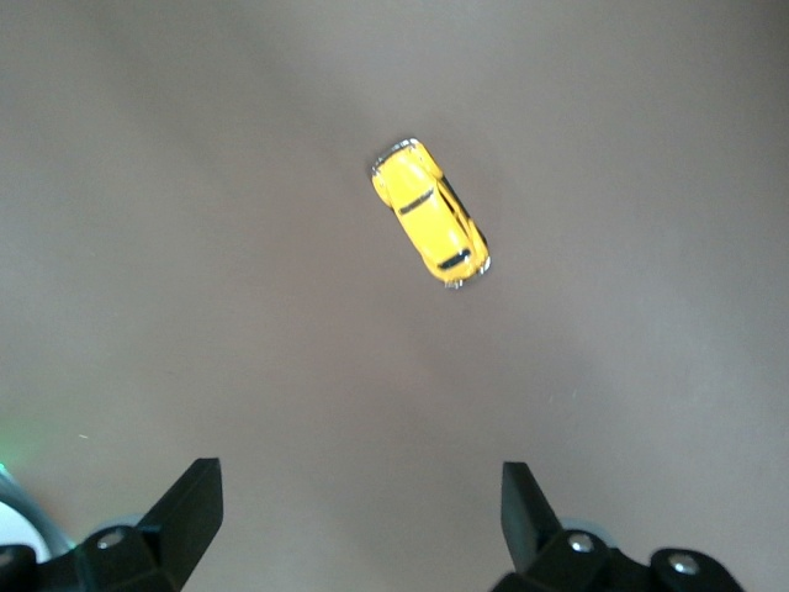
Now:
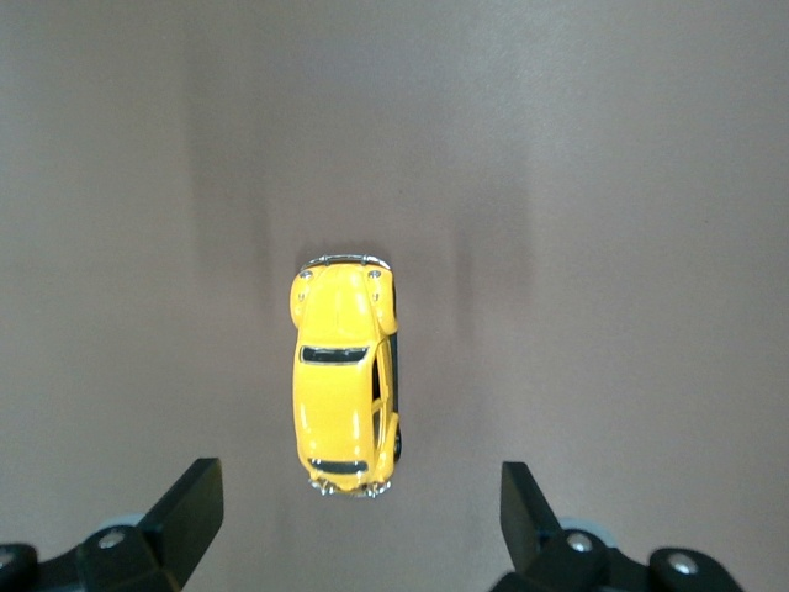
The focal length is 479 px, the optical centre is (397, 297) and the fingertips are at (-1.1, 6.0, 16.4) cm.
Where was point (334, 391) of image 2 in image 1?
[429, 220]
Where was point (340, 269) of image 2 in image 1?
[392, 158]
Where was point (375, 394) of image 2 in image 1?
[451, 210]
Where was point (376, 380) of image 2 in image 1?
[448, 202]
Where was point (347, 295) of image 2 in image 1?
[405, 169]
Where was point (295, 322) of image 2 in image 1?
[386, 202]
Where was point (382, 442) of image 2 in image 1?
[470, 234]
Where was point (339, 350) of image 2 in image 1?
[418, 198]
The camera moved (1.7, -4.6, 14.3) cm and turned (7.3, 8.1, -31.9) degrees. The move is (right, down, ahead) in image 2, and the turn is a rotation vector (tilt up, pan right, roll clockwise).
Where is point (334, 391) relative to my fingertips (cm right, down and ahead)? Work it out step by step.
In image 1: (429, 220)
Lens distortion: small
Corrected for the turn = (429, 220) rotated by (-7.3, -8.1, 31.9) degrees = (383, 289)
Shift in y = 289 − 391 = -102 px
Pixels from centre = 289 − 297 = -8 px
Depth = (focal length × move down − pixels from centre × move ahead) / shift = (479 × (-4.6) − (-8) × 14.3) / (-102) = (-2203.4 − (-114.4)) / (-102) = -2089 / (-102) = 20.5 cm
Right of the camera = (x − centre x) × depth / focal length = (334 − 397) × 20.5 / 479 = -2.7 cm
Down from the camera = (y − centre y) × depth / focal length = (391 − 297) × 20.5 / 479 = 4.0 cm
Offset = (right, down, depth) − fingertips = (-2.7, 4.0, 20.5) − (-1.1, 6.0, 16.4) = (-1.6, -2.0, 4.1) cm
Between the fingers? no
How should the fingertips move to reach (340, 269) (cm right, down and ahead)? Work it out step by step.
In image 1: (392, 158)
Lens distortion: small
Corrected for the turn = (392, 158) rotated by (-7.3, -8.1, 31.9) degrees = (385, 219)
Shift in y = 219 − 269 = -50 px
Pixels from centre = 219 − 297 = -78 px
Depth = (focal length × move down − pixels from centre × move ahead) / shift = (479 × (-4.6) − (-78) × 14.3) / (-50) = (-2203.4 − (-1115.4)) / (-50) = -1088 / (-50) = 21.8 cm
Right of the camera = (x − centre x) × depth / focal length = (340 − 397) × 21.8 / 479 = -2.6 cm
Down from the camera = (y − centre y) × depth / focal length = (269 − 297) × 21.8 / 479 = -1.3 cm
Offset = (right, down, depth) − fingertips = (-2.6, -1.3, 21.8) − (-1.1, 6.0, 16.4) = (-1.5, -7.3, 5.4) cm
Between the fingers? no
